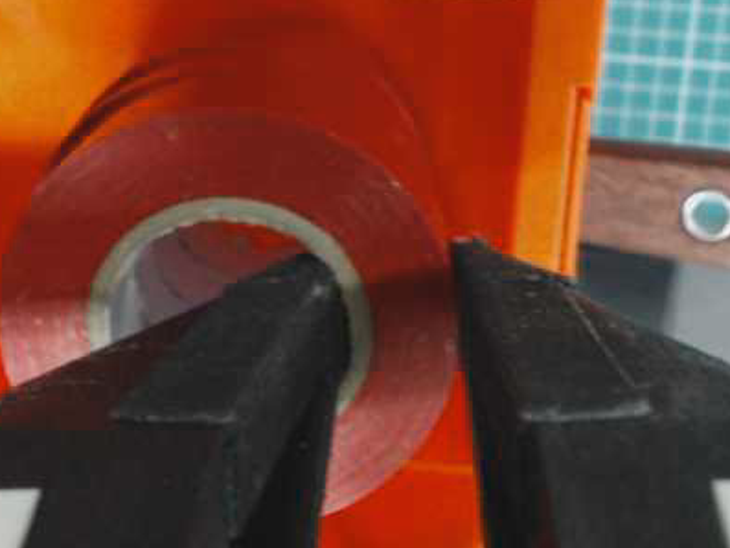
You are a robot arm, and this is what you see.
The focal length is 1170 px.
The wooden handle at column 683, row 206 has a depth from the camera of 26.4 centimeters.
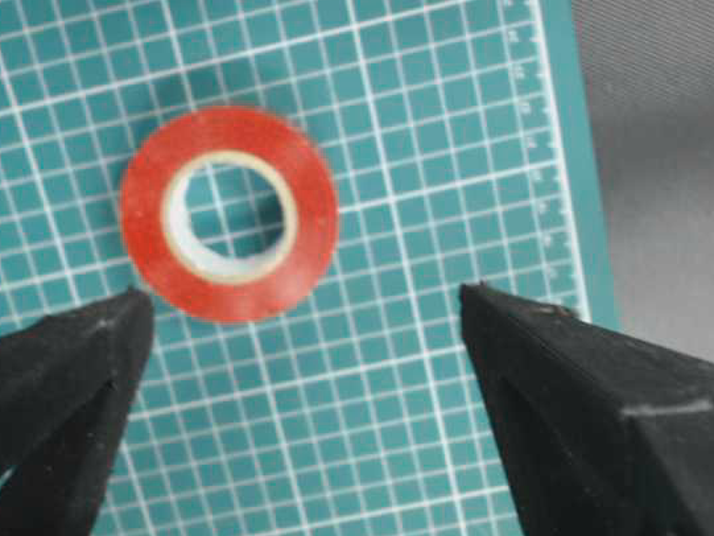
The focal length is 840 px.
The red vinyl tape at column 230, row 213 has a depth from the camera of 26.1 centimeters.
